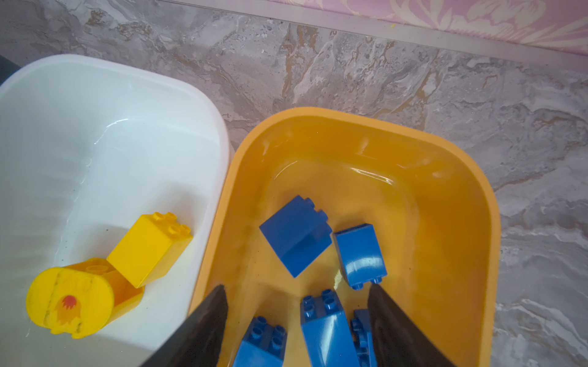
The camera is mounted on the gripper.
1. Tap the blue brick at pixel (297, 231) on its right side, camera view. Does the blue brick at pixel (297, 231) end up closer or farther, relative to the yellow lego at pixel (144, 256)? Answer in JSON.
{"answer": "closer"}
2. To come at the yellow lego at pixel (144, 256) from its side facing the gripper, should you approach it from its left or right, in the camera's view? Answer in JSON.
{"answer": "right"}
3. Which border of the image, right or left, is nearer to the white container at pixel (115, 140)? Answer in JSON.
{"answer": "left"}
